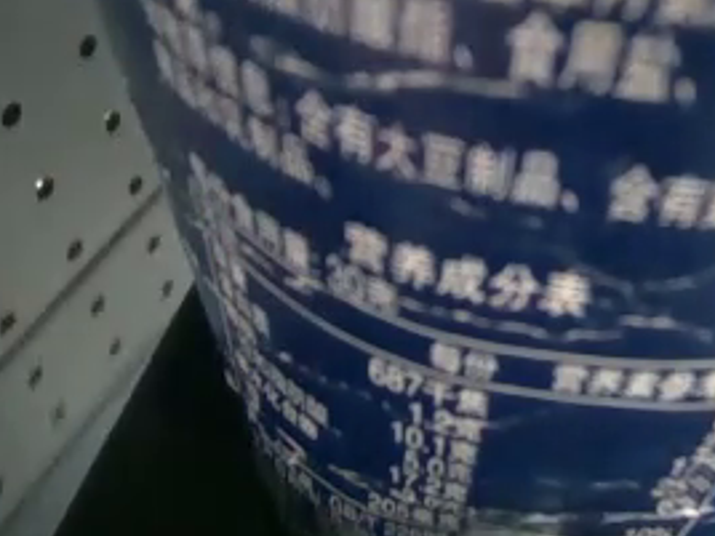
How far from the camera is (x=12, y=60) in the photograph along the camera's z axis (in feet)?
0.624

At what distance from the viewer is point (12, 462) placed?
251 millimetres

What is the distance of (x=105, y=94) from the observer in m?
0.221

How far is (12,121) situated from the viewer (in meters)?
0.199

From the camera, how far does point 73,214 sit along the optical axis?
0.754 ft

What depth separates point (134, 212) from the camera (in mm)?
254

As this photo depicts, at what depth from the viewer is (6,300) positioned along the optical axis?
0.222 m

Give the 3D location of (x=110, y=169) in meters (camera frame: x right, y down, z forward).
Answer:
(-0.065, -0.027, 0.235)

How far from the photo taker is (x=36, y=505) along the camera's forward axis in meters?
0.262

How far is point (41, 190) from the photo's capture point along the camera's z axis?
0.717 ft
